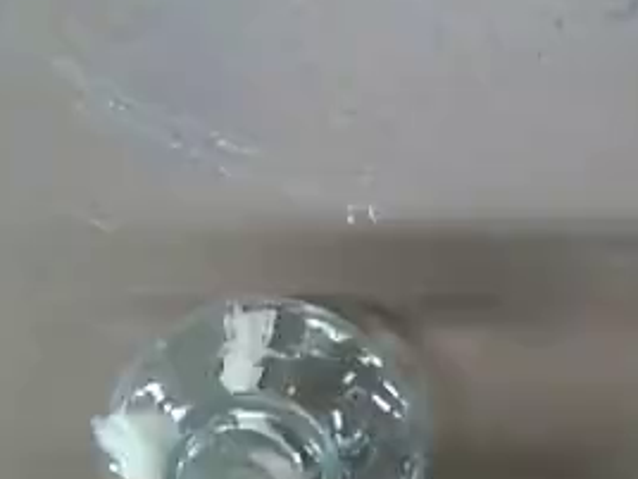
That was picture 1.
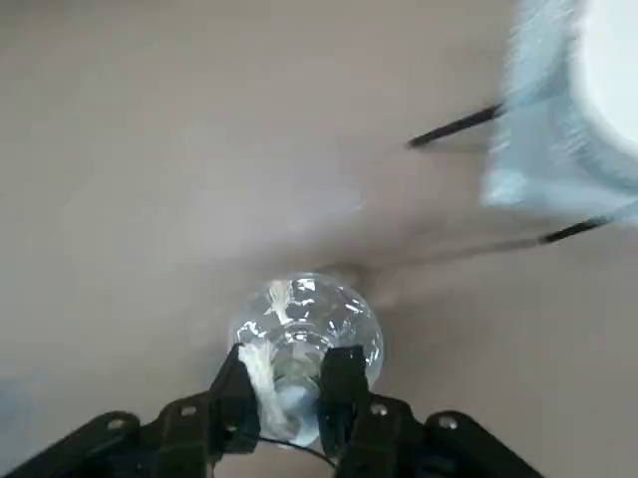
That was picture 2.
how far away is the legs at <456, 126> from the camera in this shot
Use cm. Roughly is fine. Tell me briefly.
Estimated at 21 cm.

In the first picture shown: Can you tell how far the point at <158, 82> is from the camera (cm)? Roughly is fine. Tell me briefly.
Estimated at 26 cm.

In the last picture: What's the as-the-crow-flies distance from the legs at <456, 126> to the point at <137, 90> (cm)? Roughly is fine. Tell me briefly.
Approximately 21 cm.

